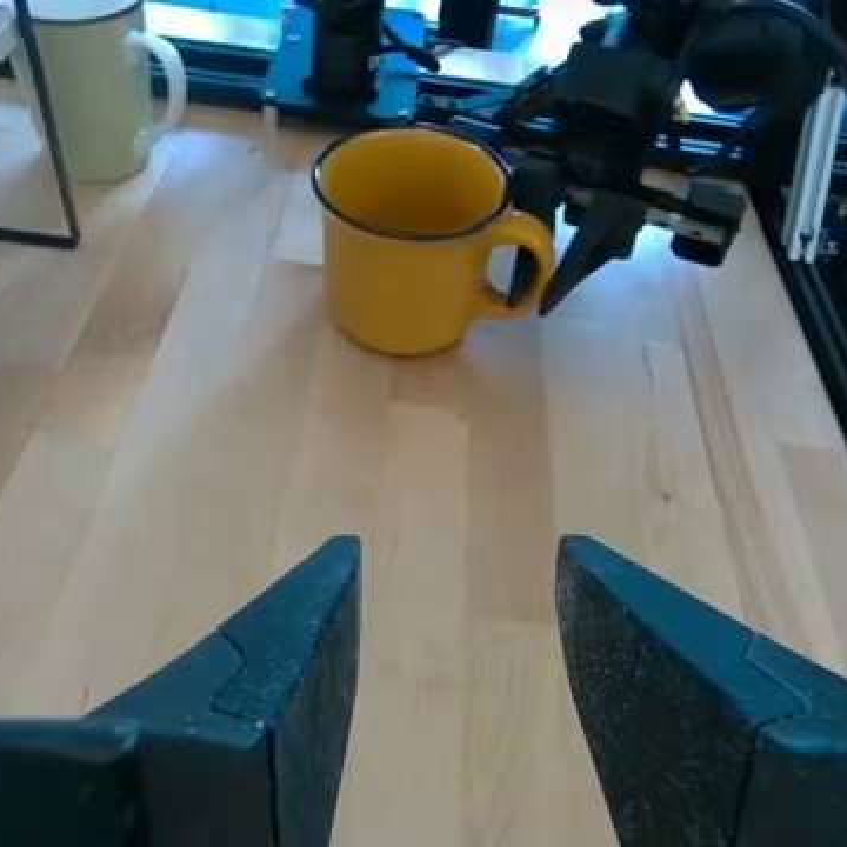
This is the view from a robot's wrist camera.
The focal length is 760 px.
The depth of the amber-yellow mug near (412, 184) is 0.477 m.
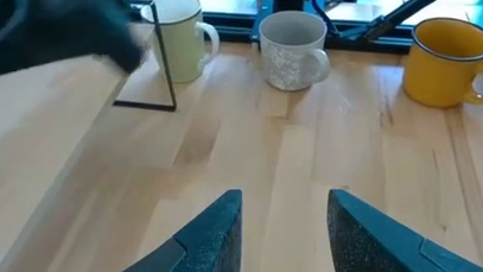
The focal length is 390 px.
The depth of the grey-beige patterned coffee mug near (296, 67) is 0.592 m.
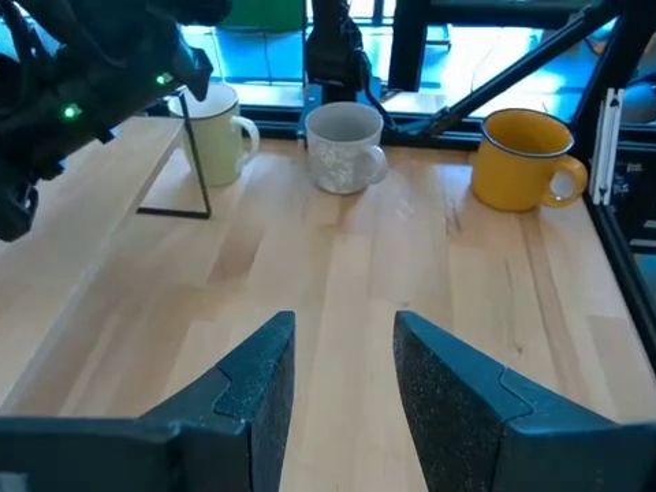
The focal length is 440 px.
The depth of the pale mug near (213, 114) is 0.569 m.
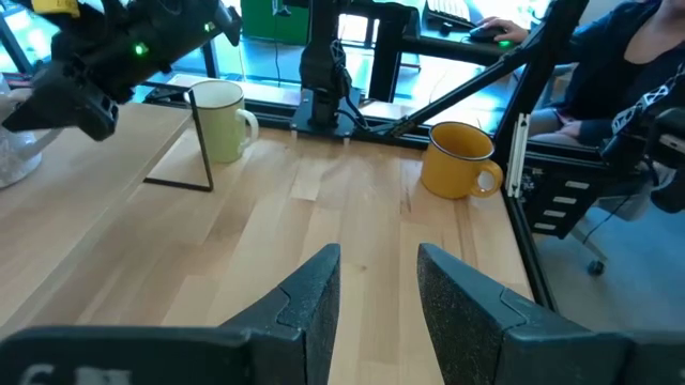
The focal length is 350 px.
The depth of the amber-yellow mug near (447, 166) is 0.578 m.
